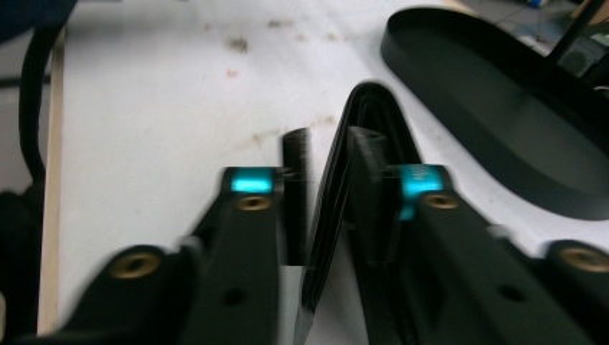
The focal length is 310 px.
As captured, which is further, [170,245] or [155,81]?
[155,81]

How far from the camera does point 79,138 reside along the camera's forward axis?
23.9 cm

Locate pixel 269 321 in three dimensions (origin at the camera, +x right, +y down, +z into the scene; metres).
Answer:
(-0.005, 0.022, 0.046)

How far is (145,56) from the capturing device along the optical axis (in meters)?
0.314

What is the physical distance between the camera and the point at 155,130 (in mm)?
252

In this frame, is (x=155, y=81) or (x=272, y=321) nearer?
(x=272, y=321)

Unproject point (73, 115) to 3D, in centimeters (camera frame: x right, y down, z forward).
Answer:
(-18.8, -4.6, 25.3)

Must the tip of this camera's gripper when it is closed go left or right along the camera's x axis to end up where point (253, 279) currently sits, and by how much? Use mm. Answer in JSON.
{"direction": "left", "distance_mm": 17}

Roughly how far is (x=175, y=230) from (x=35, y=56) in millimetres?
218

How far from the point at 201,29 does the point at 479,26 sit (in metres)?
0.335

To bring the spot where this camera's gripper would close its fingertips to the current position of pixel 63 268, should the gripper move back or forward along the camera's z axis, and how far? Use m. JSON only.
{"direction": "forward", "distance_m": 0.066}

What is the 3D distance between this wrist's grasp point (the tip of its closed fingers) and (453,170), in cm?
18.4

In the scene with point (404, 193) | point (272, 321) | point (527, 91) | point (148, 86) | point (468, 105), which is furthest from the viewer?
point (527, 91)

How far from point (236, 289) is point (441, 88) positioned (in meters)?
0.283

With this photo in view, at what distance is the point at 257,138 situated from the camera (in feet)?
0.844

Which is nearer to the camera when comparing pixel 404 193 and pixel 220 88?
pixel 404 193

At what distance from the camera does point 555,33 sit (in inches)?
75.04

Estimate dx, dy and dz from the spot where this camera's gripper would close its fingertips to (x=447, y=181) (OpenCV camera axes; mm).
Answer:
(31, -4, -27)

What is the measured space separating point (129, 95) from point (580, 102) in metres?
0.430

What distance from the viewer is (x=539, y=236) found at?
22.4cm

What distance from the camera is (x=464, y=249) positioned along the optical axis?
2.31 inches

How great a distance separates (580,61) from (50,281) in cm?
169.6

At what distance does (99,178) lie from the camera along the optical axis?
21.8 cm

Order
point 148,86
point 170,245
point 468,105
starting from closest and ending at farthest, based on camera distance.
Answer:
point 170,245 → point 148,86 → point 468,105

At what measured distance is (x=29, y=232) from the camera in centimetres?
18.9

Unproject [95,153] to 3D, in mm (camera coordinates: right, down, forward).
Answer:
(-156, -14, 232)

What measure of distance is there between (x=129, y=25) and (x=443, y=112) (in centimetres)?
34.8
